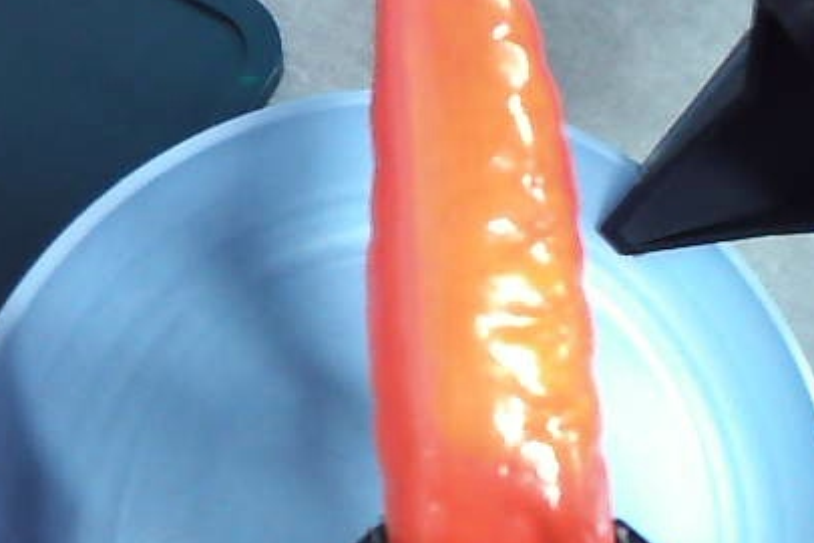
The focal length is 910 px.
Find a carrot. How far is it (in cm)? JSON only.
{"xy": [489, 387], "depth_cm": 11.0}
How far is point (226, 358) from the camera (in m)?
0.227
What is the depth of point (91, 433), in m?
0.205
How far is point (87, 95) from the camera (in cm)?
31.6
